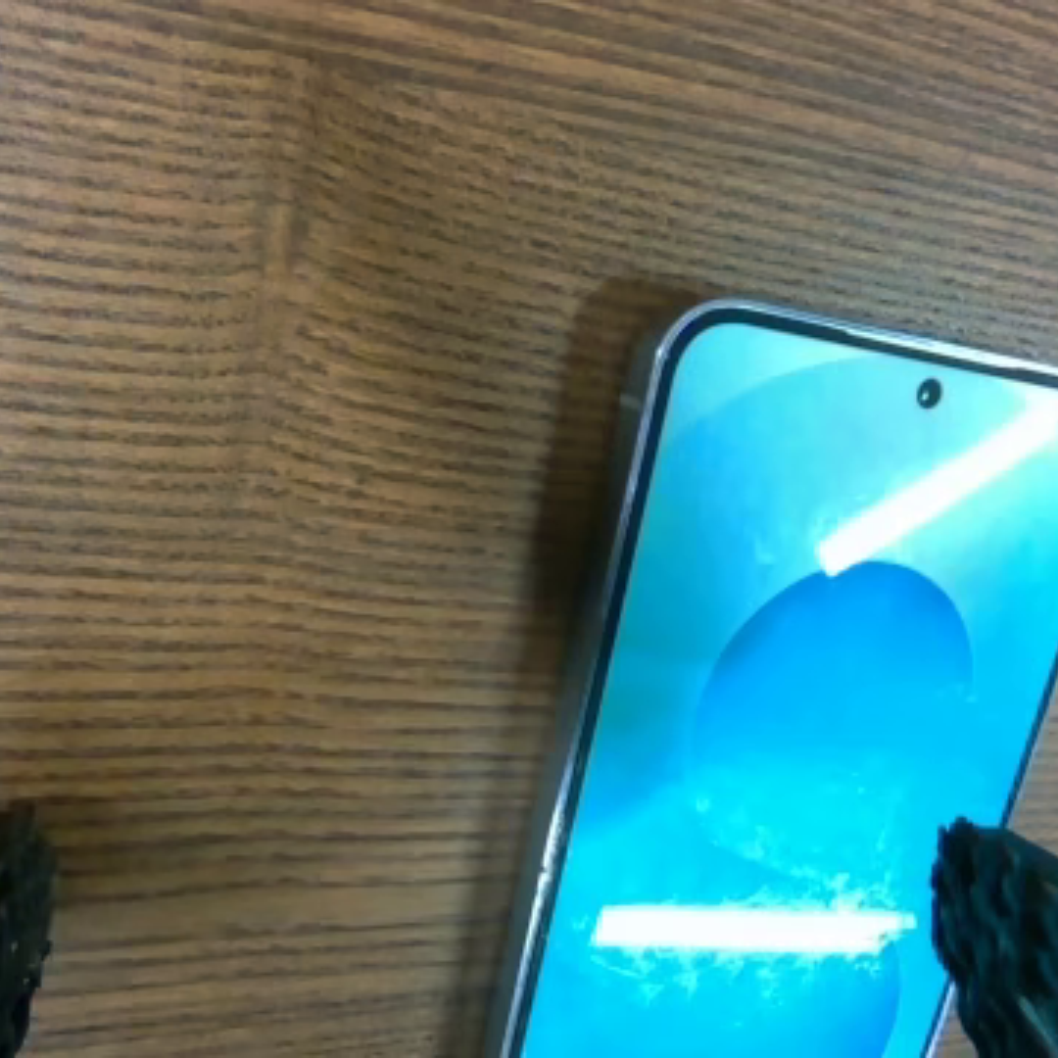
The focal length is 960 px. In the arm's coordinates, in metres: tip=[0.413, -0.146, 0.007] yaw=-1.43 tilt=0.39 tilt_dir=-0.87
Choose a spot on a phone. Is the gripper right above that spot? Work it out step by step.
Phone: at (877, 471)
Where the gripper would land: (450, 781)
Gap right in the picture ~ 0.049 m
Gap up in the picture ~ 0.037 m
Picture right, in the arm's axes = (cos(yaw), sin(yaw)) = (cos(-1.43), sin(-1.43)) = (0.140, -0.990)
Picture up, in the arm's axes = (-sin(yaw), cos(yaw)) = (0.990, 0.140)
Move = gap right * picture right + gap up * picture up = 0.049 * (0.140, -0.990) + 0.037 * (0.990, 0.140) = (0.043, -0.043) m
Target = tip + move = (0.413, -0.146) + (0.043, -0.043) = (0.456, -0.189) m
Distance to move = sqrt(0.043**2 + (-0.043)**2) = 0.061 m
Lined up (within 0.02 m)? 0.061 >= 0.02, so no
